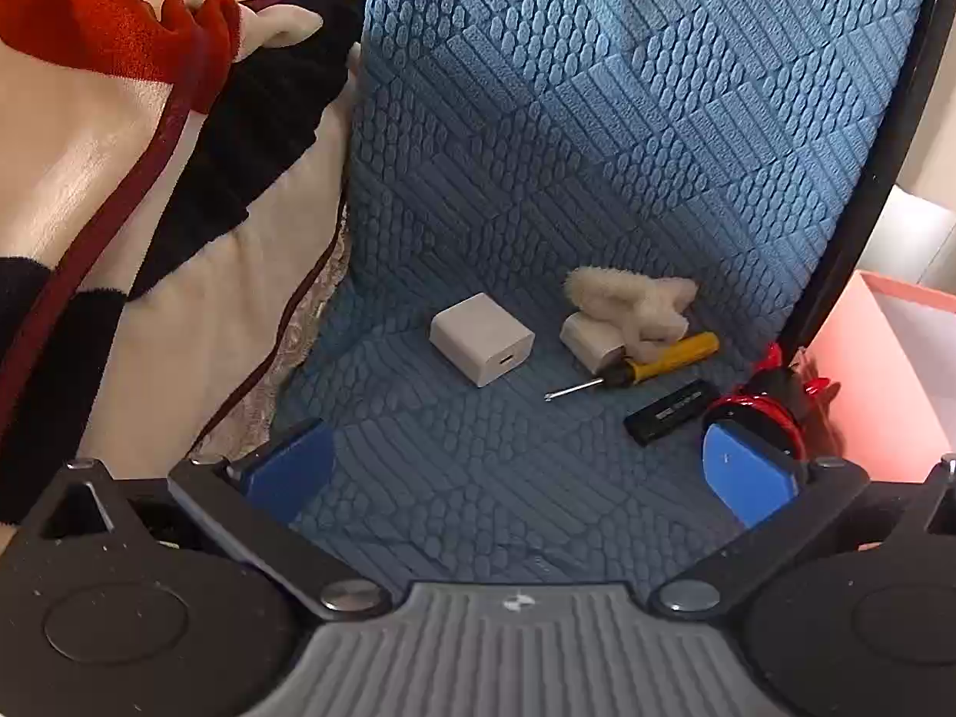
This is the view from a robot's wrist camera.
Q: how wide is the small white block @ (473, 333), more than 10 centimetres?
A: No.
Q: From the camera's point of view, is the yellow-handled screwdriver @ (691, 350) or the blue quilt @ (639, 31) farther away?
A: yellow-handled screwdriver
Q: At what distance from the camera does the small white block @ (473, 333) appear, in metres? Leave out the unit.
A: 0.379
